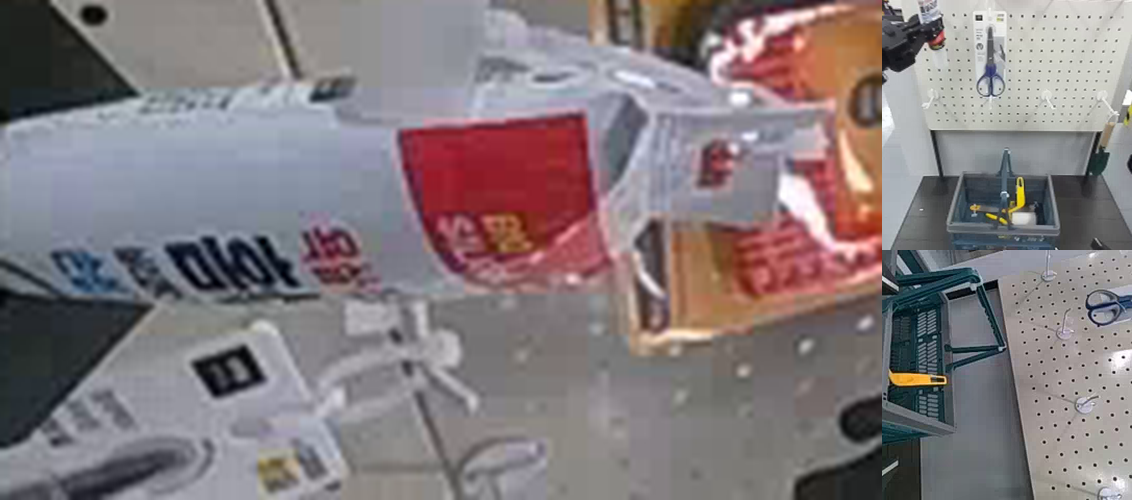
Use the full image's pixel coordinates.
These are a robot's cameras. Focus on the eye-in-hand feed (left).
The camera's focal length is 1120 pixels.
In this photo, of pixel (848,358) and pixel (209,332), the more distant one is pixel (848,358).
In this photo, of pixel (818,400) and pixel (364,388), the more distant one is pixel (818,400).
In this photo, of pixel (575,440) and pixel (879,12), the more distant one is pixel (575,440).
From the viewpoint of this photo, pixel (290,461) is 28 centimetres away.
